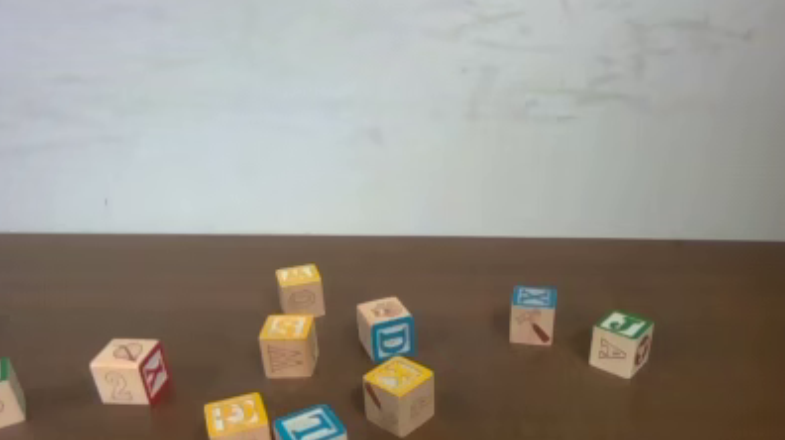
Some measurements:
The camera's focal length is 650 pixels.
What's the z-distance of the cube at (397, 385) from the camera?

14.3 in

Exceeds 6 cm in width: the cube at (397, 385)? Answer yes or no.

No

